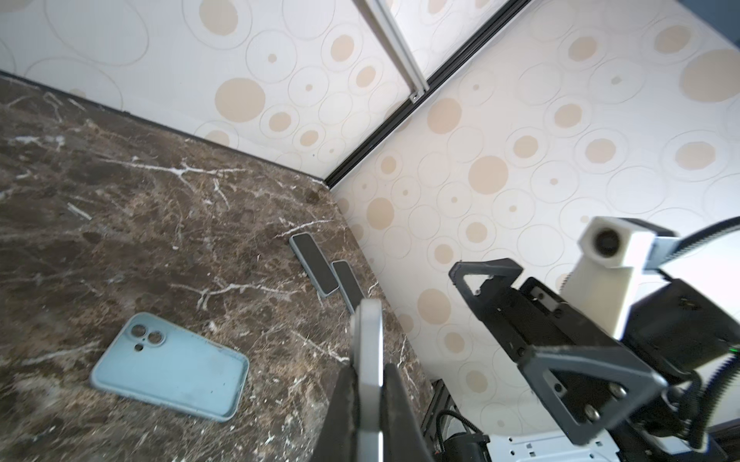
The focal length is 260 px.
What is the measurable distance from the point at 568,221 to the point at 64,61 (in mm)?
1011

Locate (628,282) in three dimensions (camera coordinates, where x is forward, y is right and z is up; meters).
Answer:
(0.188, 0.190, -0.036)

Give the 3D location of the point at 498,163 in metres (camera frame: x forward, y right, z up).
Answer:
(0.733, 0.374, 0.177)

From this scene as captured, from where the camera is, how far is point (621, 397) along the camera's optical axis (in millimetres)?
162

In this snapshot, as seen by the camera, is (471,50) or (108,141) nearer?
(108,141)

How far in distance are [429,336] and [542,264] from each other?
0.372 m

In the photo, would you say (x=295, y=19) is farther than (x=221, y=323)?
Yes

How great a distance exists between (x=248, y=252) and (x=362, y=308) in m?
0.443

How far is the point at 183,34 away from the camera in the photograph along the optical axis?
421 millimetres

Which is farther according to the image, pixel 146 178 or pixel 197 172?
pixel 197 172

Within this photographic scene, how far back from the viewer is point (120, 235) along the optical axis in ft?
1.081

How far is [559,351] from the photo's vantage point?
0.160 m

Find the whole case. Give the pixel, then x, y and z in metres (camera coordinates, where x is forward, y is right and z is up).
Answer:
(169, 369), at (0.294, -0.224, -0.147)

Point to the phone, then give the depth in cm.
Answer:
(367, 347), 8.3 cm

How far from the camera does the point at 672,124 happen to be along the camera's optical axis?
0.574 m

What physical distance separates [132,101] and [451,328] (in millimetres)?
889

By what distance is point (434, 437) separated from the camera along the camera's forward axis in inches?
23.88

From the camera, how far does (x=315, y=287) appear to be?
0.568 metres

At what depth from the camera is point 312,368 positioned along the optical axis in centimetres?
44.6
